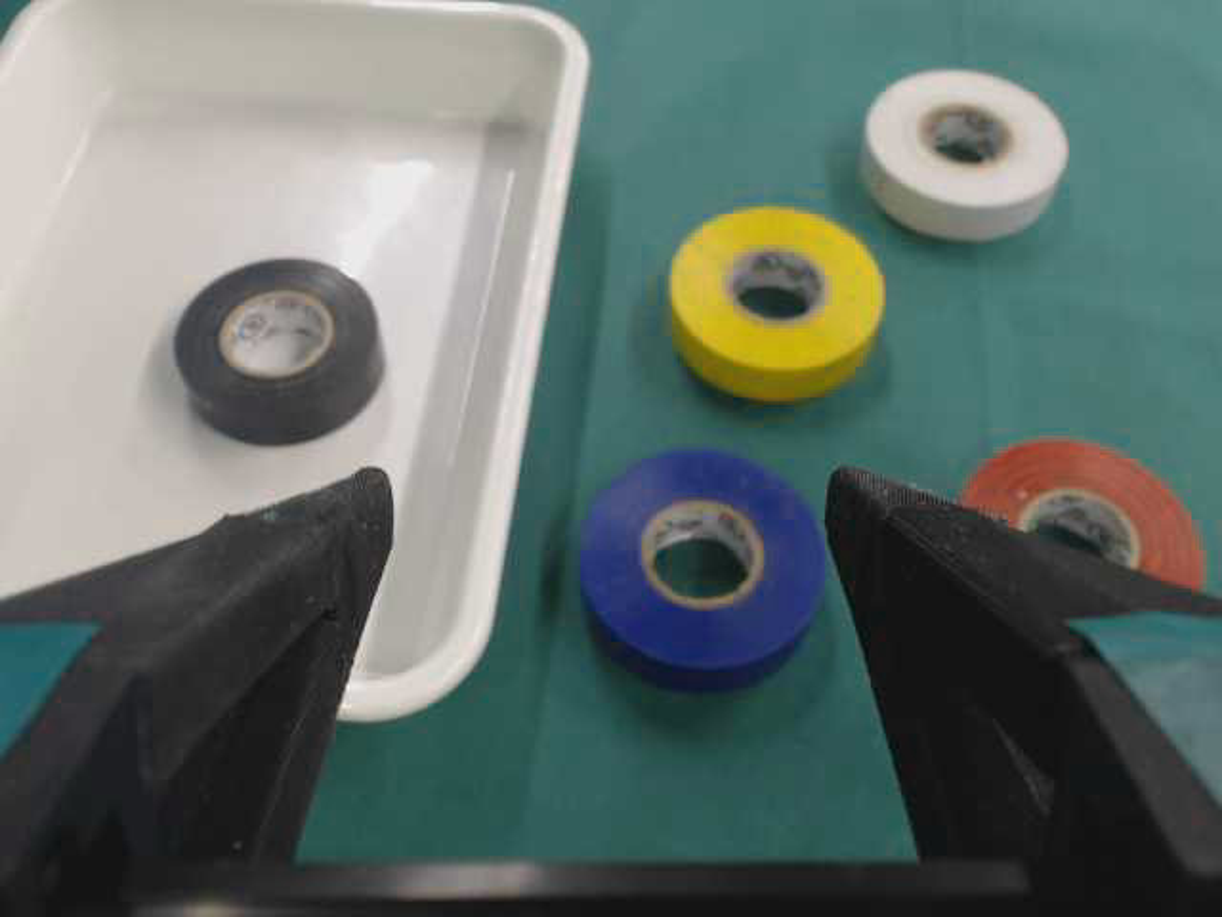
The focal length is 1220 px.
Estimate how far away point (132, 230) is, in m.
0.46
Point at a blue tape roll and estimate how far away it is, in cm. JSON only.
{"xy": [690, 644], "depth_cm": 35.0}
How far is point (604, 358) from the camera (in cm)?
43.2
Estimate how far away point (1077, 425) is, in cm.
41.6
